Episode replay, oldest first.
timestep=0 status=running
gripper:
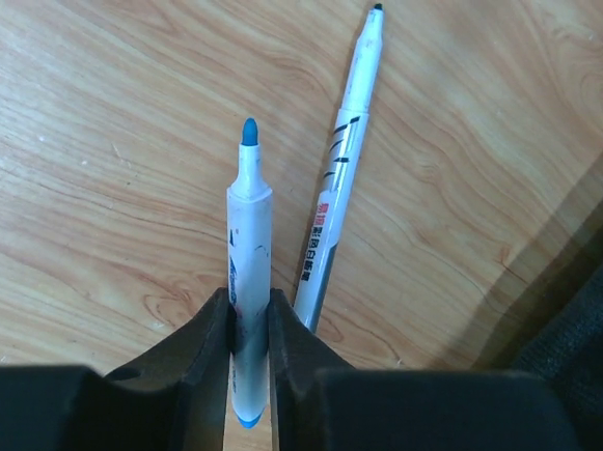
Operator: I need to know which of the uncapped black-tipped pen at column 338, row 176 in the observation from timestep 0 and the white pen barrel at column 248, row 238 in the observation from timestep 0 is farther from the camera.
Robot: the uncapped black-tipped pen
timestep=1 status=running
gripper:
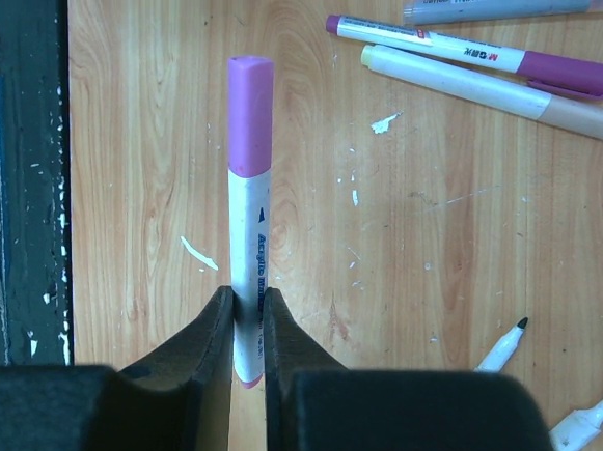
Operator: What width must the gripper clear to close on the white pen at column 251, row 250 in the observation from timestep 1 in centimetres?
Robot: 1.2 centimetres
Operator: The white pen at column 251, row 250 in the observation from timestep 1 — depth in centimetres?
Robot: 12.6 centimetres
